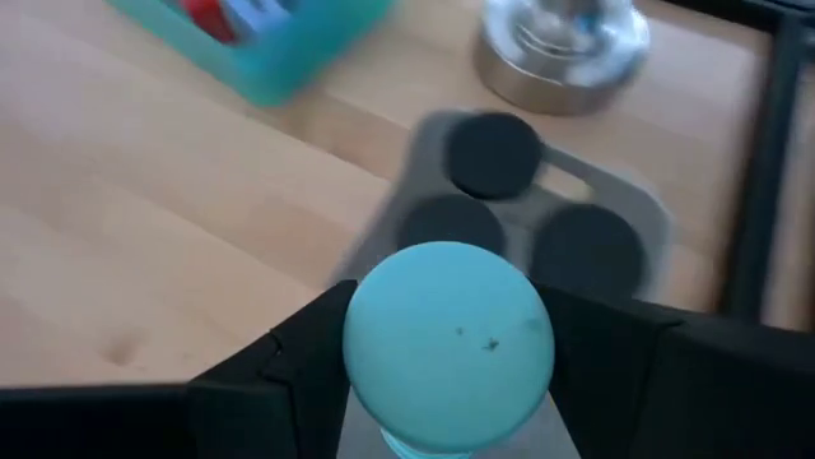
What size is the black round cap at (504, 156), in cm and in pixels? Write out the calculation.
Real size ≈ 4.4 cm
Edges: (446, 156), (541, 156)
Apparent size = 541 - 446 = 95 px
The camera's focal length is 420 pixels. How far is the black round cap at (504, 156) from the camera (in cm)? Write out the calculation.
Depth = focal length · real size / apparent size = 420 · 4.4 / 95 = 19.5 cm
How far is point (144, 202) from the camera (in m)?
0.295
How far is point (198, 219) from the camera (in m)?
0.289
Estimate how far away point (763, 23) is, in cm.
36.0
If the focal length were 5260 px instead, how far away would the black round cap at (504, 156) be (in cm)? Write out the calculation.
Depth = focal length · real size / apparent size = 5260 · 4.4 / 95 = 243.6 cm
